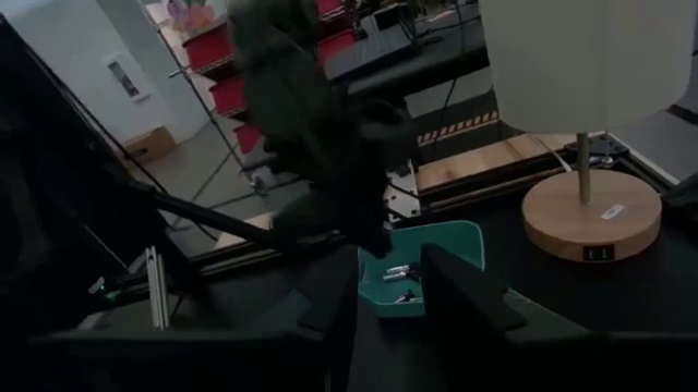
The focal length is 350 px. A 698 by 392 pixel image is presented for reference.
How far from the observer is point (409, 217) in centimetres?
54.1

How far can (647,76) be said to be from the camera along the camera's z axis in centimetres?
27.0

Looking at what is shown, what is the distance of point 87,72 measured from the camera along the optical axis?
3.740 meters

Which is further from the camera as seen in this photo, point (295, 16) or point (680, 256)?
point (680, 256)

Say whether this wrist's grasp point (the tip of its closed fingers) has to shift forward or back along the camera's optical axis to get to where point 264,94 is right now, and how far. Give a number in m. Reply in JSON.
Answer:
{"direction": "forward", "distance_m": 0.143}

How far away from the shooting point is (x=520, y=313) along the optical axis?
0.064m

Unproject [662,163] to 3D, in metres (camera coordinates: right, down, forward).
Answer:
(1.417, -0.155, 1.602)

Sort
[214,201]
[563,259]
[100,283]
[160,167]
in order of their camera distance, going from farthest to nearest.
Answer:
1. [160,167]
2. [214,201]
3. [100,283]
4. [563,259]

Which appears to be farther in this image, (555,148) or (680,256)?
(555,148)

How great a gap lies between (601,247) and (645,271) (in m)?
0.044

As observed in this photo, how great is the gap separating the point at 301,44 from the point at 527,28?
183 mm

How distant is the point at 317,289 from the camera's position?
0.075 metres

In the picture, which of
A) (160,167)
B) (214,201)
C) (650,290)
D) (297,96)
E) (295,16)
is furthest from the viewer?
(160,167)

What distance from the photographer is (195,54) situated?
7.831 ft

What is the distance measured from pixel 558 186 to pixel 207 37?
245.3cm

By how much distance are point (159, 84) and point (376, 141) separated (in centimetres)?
439.0

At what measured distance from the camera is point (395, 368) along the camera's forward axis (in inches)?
14.71

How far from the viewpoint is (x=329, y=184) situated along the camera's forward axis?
12.00 inches

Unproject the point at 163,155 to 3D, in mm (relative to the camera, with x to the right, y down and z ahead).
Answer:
(-2586, -583, 4818)

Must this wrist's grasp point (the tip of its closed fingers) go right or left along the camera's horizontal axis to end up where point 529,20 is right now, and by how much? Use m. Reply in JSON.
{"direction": "right", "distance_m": 0.131}

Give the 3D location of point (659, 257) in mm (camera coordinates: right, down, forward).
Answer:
(318, 62, 364)

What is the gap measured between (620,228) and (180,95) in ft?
14.543

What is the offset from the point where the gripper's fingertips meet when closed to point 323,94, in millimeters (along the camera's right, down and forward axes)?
(-33, -99, 167)

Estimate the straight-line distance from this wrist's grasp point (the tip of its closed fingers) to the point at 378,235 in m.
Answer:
0.251

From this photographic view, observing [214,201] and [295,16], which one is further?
[214,201]

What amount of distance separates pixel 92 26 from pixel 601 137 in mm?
4593

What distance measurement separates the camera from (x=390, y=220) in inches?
21.23
